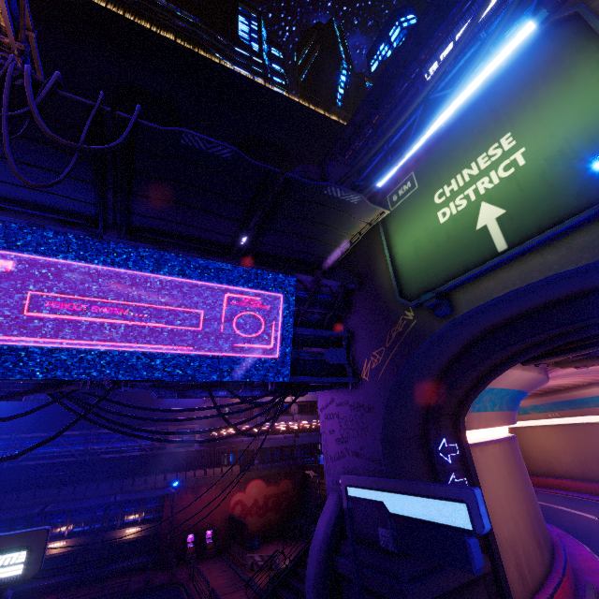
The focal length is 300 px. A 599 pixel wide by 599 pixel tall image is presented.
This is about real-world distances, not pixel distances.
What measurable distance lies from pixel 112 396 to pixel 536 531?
169 ft

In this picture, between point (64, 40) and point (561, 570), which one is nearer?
point (561, 570)

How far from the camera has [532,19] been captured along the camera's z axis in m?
7.90

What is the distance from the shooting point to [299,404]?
3706cm

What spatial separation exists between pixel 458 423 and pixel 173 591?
73.4ft

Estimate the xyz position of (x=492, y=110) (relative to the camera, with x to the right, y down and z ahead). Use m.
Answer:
(5.94, -5.80, 9.21)

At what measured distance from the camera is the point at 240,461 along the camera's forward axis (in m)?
31.7

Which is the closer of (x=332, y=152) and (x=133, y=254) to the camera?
(x=133, y=254)

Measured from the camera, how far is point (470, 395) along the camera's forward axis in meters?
14.0

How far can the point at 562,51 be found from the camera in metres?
7.73

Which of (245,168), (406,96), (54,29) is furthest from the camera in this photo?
(54,29)

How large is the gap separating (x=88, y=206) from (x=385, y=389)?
40.9ft

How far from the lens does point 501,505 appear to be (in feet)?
49.3

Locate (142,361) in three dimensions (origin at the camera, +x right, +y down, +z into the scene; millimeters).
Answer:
(-5075, 2015, 9695)

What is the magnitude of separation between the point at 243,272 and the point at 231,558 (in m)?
26.5

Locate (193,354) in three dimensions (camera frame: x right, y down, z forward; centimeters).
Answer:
(-370, 191, 1045)

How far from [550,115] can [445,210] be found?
3.39 m

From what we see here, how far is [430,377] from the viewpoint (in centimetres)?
1280

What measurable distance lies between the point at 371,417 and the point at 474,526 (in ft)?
20.6

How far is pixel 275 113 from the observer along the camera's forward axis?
6675 centimetres

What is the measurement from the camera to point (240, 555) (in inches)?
941

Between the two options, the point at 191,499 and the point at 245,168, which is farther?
the point at 191,499

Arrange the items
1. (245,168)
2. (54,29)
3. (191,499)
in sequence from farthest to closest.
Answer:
(54,29) > (191,499) > (245,168)
